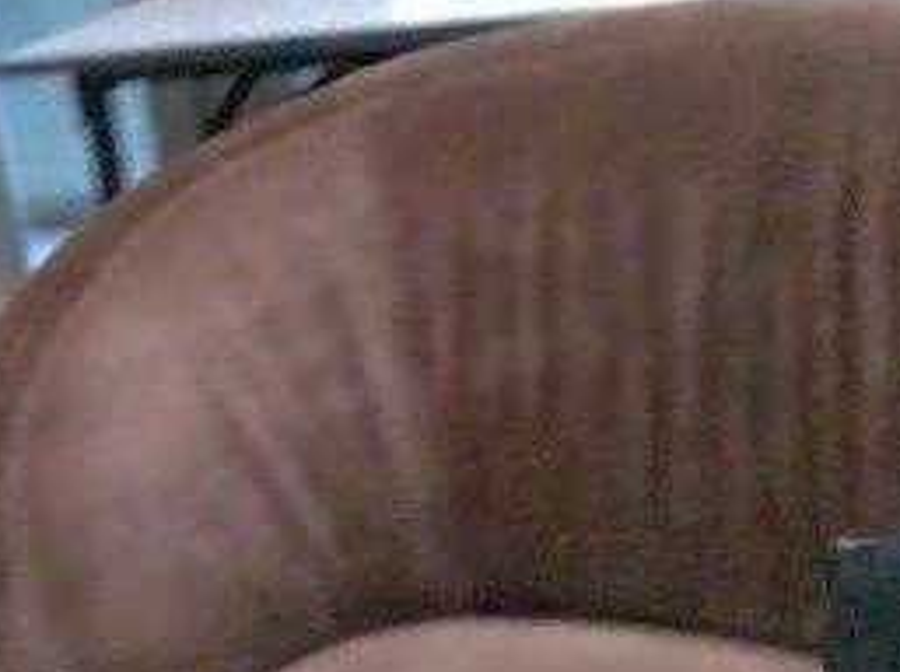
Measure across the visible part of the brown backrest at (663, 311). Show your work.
True size ≈ 38.4 cm
Opposite edges: (657, 622), (669, 13)
Size in pixels = √((669 - 657)² + (622 - 13)²) = 609 px
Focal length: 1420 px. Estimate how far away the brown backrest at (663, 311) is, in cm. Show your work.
Distance = focal length × true size / size in pixels = 1420 × 38.4 / 609 = 89.5 cm
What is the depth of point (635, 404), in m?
0.864
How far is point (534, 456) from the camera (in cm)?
90.0
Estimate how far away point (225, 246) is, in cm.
90.9
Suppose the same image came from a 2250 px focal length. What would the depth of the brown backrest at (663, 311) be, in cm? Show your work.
Distance = focal length × true size / size in pixels = 2250 × 38.4 / 609 = 141.9 cm
